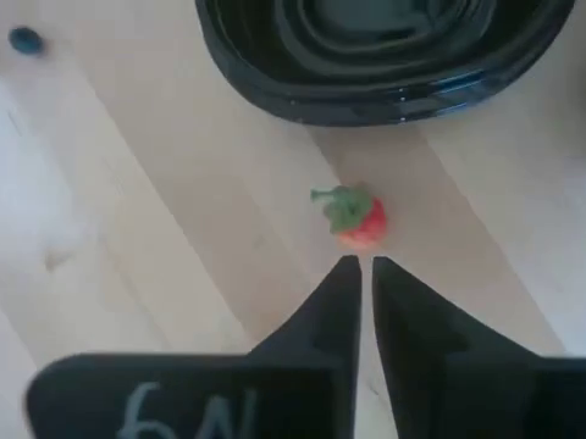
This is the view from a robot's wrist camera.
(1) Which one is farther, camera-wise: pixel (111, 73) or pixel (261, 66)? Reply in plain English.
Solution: Of pixel (111, 73) and pixel (261, 66), the more distant from the viewpoint is pixel (111, 73).
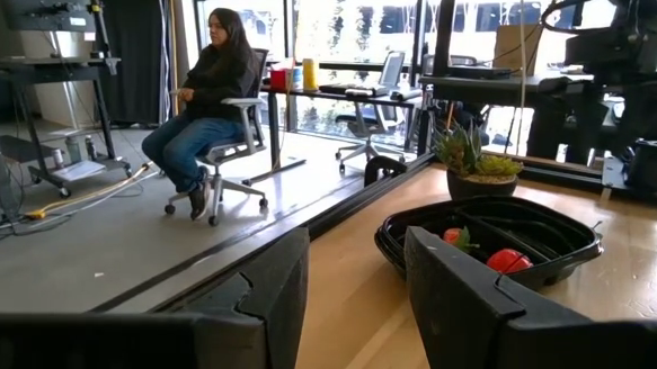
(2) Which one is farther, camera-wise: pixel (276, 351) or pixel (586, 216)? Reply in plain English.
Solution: Of pixel (276, 351) and pixel (586, 216), the more distant from the viewpoint is pixel (586, 216).
